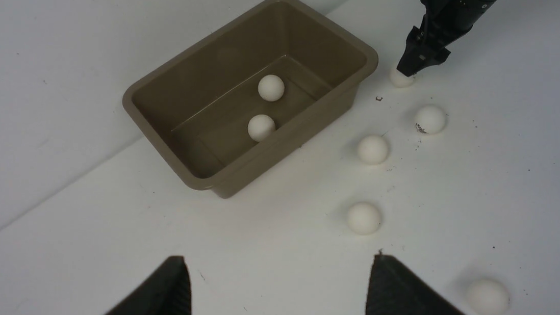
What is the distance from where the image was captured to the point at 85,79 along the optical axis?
0.60m

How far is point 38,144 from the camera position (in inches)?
23.97

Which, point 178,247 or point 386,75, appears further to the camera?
point 386,75

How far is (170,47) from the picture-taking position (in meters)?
0.66

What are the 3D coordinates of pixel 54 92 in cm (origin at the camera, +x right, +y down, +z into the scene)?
(-28.5, -8.2, 58.1)

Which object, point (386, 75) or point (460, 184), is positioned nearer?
point (460, 184)

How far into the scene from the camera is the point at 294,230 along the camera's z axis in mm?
588

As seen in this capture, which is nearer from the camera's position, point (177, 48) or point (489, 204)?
point (489, 204)

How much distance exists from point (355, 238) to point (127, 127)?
1.229 ft

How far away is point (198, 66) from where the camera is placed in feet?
2.22

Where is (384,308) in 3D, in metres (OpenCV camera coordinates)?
(0.023, 0.033, 0.101)

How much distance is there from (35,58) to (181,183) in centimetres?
24.1

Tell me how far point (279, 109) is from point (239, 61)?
0.329ft

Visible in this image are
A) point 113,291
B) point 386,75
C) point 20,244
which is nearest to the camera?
point 113,291

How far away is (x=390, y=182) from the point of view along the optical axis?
2.001 feet

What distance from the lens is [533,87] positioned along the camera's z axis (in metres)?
0.67

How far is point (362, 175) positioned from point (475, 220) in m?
0.15

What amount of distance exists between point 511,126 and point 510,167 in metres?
0.07

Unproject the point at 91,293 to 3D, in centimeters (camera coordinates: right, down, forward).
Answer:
(-23.8, 17.2, 57.4)

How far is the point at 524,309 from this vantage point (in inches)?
19.66

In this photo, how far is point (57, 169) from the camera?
653 mm

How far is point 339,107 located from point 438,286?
0.26 m

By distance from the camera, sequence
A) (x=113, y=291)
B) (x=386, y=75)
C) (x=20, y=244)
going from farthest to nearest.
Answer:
1. (x=386, y=75)
2. (x=20, y=244)
3. (x=113, y=291)
